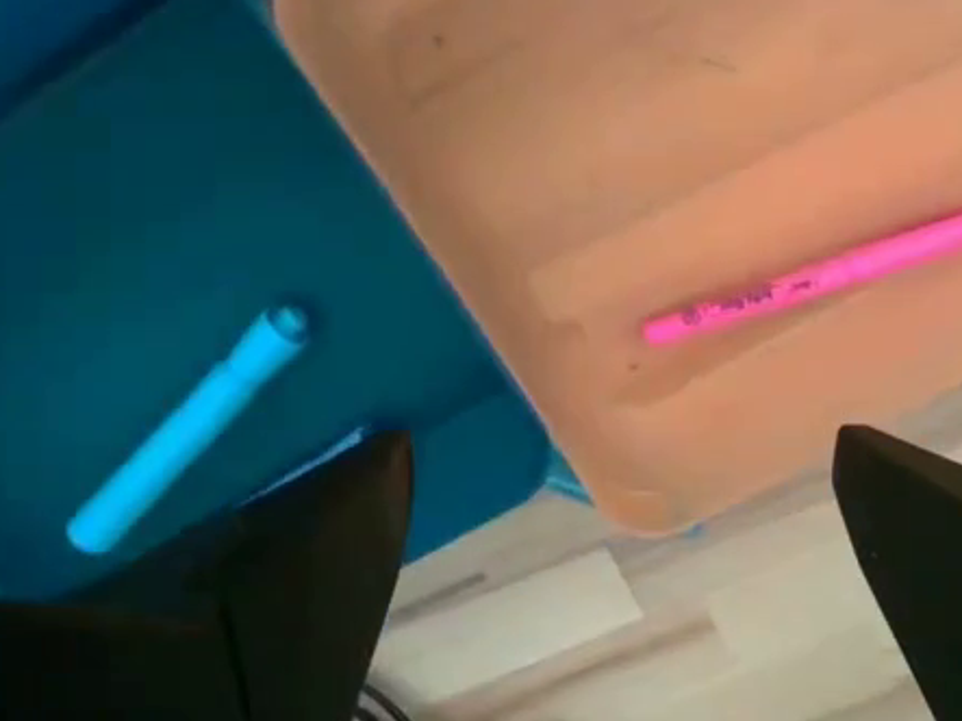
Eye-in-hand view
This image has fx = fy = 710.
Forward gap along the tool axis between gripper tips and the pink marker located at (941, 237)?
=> 144 mm
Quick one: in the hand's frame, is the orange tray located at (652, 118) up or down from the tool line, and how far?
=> up: 45 mm
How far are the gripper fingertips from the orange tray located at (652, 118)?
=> 156 mm
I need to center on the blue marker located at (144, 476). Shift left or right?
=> left
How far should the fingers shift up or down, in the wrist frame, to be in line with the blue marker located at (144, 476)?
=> down: 74 mm
